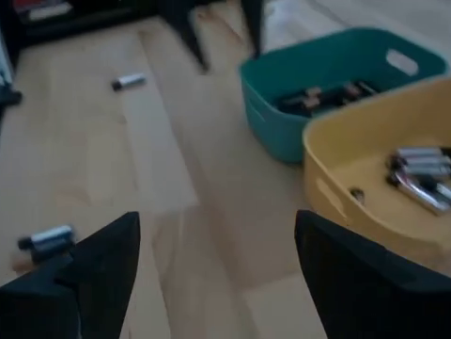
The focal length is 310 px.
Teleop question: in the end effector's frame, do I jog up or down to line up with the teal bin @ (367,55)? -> up
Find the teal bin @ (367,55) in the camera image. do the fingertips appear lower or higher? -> lower
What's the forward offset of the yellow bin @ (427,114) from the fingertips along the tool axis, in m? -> 0.143
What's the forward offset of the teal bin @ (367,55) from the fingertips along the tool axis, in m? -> 0.228
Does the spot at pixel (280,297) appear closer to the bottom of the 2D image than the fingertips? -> yes
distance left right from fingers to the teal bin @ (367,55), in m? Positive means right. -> 0.172
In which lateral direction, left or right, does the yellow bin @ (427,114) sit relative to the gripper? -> right
